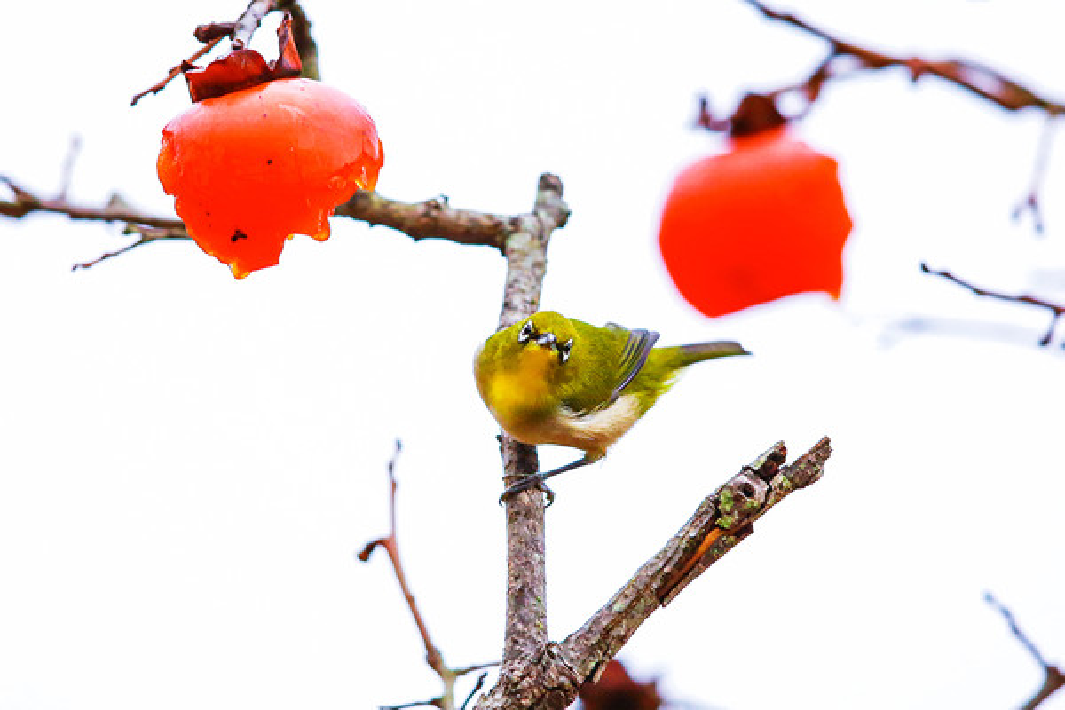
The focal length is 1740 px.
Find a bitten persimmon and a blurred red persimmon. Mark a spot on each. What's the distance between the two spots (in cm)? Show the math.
Bitten persimmon: at (263, 158), depth: about 53.1 cm
Blurred red persimmon: at (755, 224), depth: about 49.8 cm
Difference across the image: about 14.7 cm
Depth difference = 53.1 - 49.8 = 3.3 cm
Straight-line distance = sqrt(difference across the image^2 + depth difference^2) = sqrt(14.7^2 + 3.3^2) = 15.1 cm
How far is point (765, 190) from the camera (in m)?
0.50
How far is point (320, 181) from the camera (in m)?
0.54
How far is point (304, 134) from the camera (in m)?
0.53
